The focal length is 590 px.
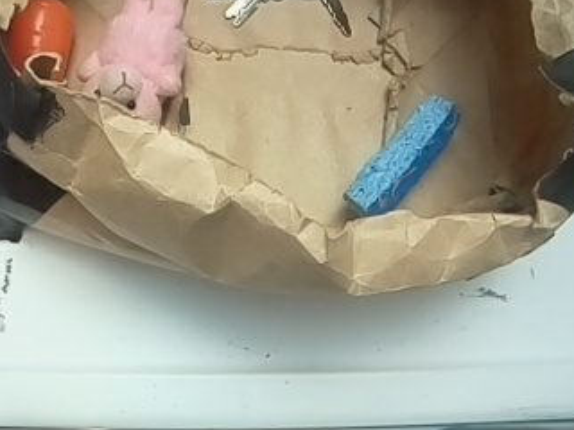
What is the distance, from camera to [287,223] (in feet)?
0.636

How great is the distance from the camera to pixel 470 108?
321 millimetres

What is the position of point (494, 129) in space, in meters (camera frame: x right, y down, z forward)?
(0.103, -0.042, 0.320)

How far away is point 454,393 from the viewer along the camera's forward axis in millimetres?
298

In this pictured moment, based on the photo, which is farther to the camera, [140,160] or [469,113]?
[469,113]

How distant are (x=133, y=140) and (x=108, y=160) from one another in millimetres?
11

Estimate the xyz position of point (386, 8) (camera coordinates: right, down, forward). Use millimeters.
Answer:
(51, -106, 324)

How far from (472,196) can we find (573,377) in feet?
0.339

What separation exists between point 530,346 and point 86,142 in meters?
0.238

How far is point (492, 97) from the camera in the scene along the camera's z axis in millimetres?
322

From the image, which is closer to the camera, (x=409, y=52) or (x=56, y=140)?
(x=56, y=140)

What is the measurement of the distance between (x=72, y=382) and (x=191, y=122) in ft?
0.461

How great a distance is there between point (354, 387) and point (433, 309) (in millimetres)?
55

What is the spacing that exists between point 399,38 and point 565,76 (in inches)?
4.57

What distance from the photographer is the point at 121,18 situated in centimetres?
27.2

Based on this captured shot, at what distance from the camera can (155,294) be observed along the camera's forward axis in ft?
0.915

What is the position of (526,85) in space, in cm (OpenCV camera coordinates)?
(11.7, -6.3, 31.5)

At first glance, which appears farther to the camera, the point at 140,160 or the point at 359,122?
the point at 359,122

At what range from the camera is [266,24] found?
1.036 ft

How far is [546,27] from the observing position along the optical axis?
22.9 centimetres

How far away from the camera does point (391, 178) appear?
28.0 cm
